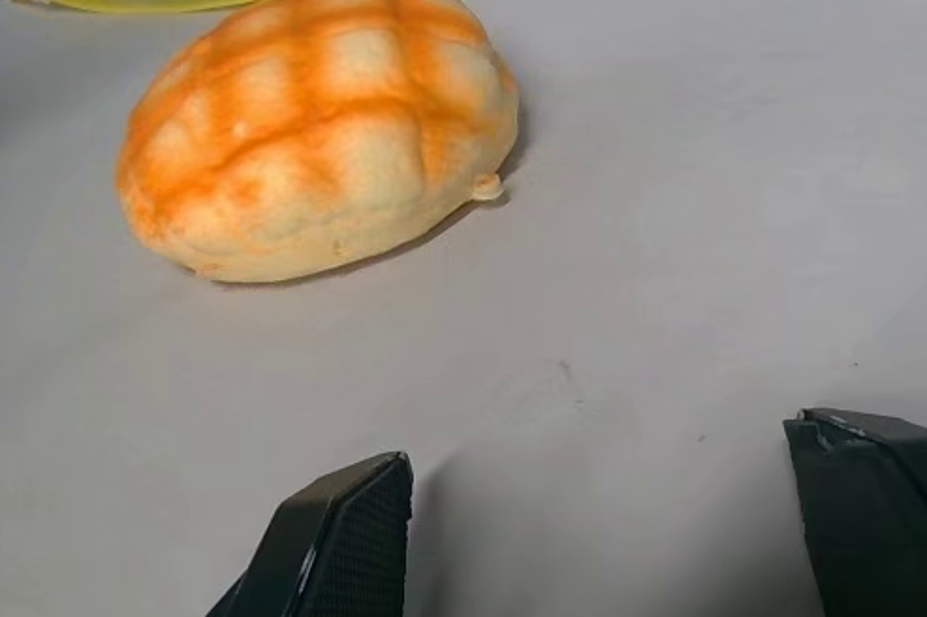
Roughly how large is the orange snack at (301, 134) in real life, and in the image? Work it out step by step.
Physical size ~ 8.4 cm
Opposite edges: (121, 194), (504, 67)
Apparent size = sqrt((504 - 121)**2 + (194 - 67)**2) = 404 px
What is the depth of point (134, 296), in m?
0.160
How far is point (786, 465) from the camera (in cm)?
10.8
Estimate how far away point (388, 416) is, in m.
0.127
